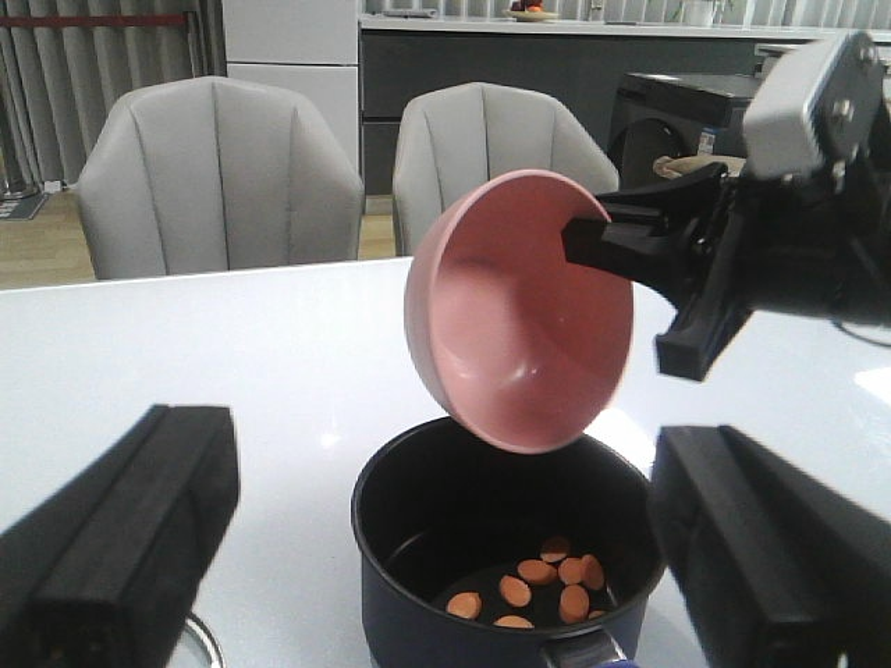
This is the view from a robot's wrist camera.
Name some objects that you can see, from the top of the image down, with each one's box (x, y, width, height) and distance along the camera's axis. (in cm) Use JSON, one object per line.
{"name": "gray upholstered chair", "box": [77, 77, 286, 201], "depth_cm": 128.1}
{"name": "gray upholstered chair", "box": [393, 82, 225, 173], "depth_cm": 136.8}
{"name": "black pot", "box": [352, 418, 312, 250], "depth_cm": 46.0}
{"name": "metal ring", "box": [184, 612, 42, 56], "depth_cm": 38.8}

